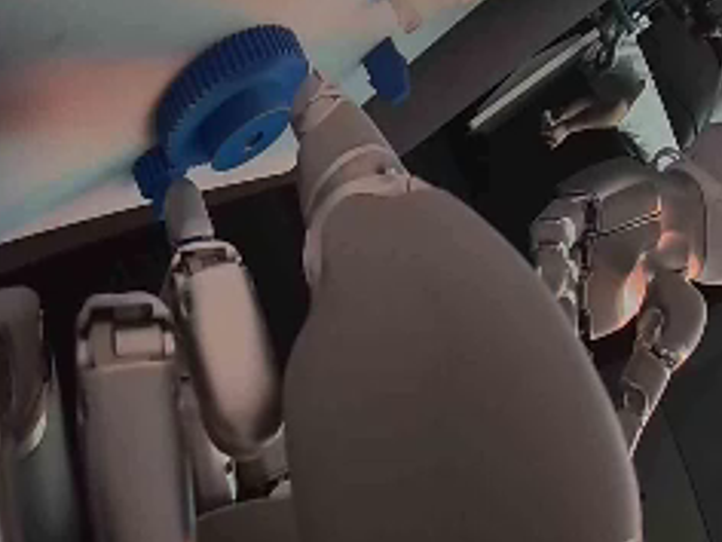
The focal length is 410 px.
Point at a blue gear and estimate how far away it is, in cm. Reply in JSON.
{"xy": [234, 99], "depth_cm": 13.5}
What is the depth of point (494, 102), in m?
1.443
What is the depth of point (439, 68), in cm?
30.5
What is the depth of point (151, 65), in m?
0.111
